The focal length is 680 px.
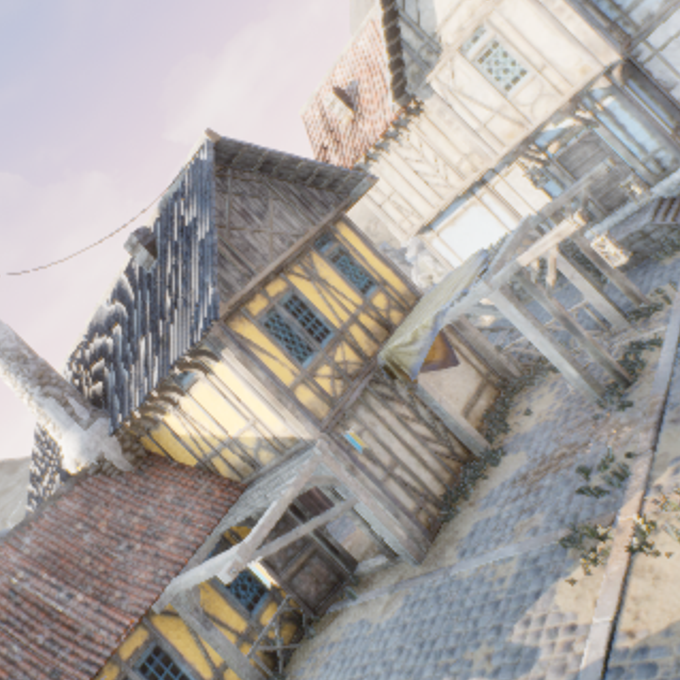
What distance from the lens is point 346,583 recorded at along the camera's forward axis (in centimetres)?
1455

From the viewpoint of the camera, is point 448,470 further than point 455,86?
No

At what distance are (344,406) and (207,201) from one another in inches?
191

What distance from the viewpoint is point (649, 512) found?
9.65 meters

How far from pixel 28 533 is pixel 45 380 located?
3.62 metres

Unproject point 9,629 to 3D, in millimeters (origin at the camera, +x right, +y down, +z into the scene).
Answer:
(-6090, 5348, 11484)

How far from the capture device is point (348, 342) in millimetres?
14798

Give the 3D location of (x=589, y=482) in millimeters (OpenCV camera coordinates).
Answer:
(3664, 2207, 11314)

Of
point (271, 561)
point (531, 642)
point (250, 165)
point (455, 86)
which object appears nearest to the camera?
point (531, 642)

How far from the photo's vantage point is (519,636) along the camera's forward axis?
367 inches

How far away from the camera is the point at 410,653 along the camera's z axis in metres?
10.8

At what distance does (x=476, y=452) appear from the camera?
49.9ft

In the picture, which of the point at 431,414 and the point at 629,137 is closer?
the point at 431,414

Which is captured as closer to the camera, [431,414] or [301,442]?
[301,442]

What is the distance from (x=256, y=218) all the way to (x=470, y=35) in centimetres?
808

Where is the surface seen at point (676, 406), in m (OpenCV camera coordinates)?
(4.89, 1.02, 11.42)

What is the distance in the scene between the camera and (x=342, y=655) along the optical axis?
1225 cm

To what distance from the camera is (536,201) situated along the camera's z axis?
72.7 feet

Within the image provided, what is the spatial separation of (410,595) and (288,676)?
3.05 metres

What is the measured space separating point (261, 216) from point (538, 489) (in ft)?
25.1

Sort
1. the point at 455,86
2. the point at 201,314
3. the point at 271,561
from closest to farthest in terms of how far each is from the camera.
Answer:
the point at 201,314 < the point at 271,561 < the point at 455,86

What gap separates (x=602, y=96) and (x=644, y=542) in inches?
500

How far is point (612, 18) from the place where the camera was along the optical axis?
18164 millimetres
